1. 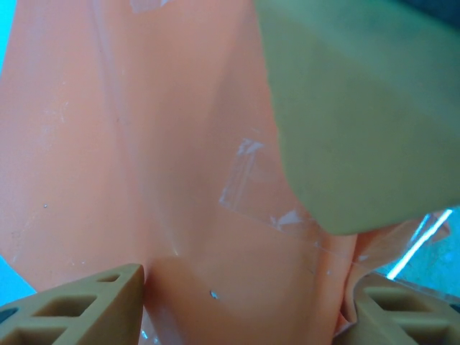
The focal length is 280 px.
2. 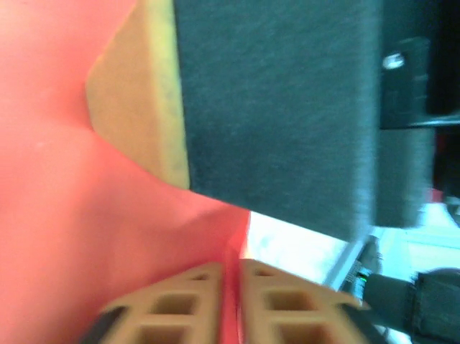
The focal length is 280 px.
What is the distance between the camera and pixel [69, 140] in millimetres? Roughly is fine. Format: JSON {"result_mm": 75}
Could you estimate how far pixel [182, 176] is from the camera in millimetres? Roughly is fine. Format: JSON {"result_mm": 53}
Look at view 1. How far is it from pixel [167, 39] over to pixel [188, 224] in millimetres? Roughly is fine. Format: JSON {"result_mm": 63}
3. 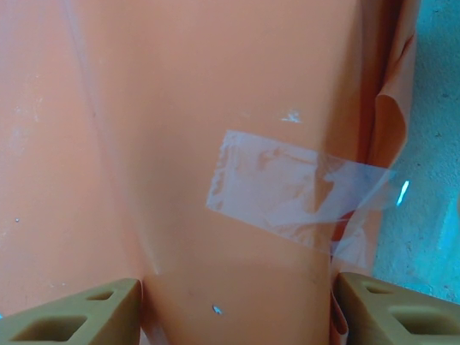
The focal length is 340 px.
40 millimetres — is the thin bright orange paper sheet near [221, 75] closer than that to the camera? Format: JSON {"result": false}
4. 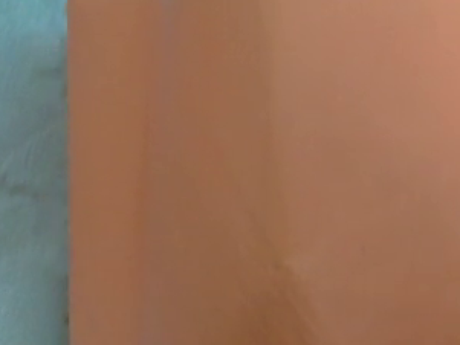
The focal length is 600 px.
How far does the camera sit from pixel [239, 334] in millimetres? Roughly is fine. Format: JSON {"result_mm": 74}
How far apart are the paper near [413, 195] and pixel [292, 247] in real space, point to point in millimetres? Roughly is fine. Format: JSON {"result_mm": 18}
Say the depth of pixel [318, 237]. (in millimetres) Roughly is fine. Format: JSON {"result_mm": 71}
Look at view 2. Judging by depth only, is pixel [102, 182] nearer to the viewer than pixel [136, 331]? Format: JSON {"result": false}
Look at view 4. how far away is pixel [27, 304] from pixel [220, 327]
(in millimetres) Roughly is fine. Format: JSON {"result_mm": 75}
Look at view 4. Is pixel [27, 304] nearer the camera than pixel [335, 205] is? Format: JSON {"result": false}
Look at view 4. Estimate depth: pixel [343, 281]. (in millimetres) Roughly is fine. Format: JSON {"result_mm": 73}
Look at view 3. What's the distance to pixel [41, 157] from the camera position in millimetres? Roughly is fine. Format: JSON {"result_mm": 128}
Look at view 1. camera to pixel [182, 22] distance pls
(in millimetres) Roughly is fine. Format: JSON {"result_mm": 93}
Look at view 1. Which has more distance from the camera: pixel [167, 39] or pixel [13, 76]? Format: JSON {"result": "pixel [13, 76]"}
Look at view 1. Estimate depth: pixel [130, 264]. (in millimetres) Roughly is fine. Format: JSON {"result_mm": 88}
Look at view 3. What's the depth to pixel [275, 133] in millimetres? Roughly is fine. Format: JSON {"result_mm": 77}
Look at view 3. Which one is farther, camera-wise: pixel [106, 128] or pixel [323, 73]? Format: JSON {"result": "pixel [106, 128]"}
